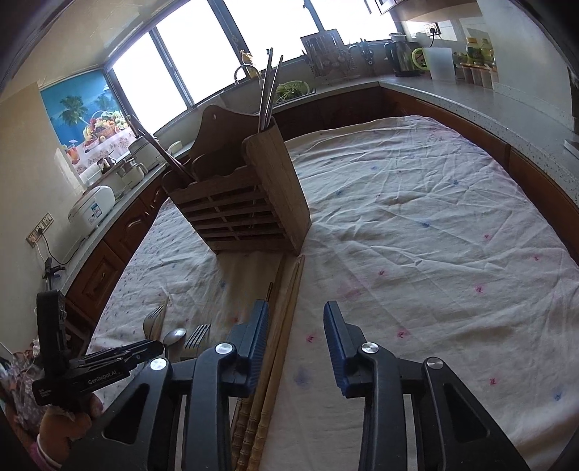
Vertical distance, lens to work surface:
171 mm
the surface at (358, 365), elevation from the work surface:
84 mm
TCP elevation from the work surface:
62 mm
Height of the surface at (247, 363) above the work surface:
100 mm
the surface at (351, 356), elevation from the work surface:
88 mm
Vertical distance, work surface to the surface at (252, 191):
87 mm
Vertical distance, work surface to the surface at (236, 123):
146 mm
